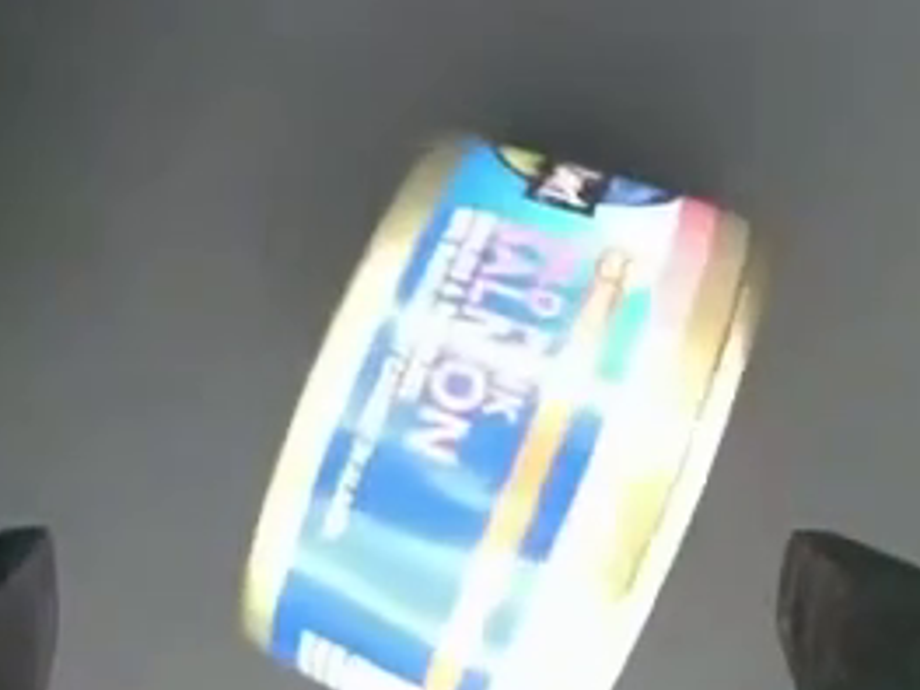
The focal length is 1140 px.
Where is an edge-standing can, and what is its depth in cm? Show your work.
Position in the image: (529, 366)
Endpoints: (311, 371), (683, 526)
Apparent span = sqrt((683 - 311)^2 + (526 - 371)^2) = 403 px
Real span ≈ 4.5 cm
Depth = focal length * real span / apparent span = 1140 * 4.5 / 403 = 12.7 cm
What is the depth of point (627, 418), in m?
0.122
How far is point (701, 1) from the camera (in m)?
0.177
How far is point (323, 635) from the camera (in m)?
0.138
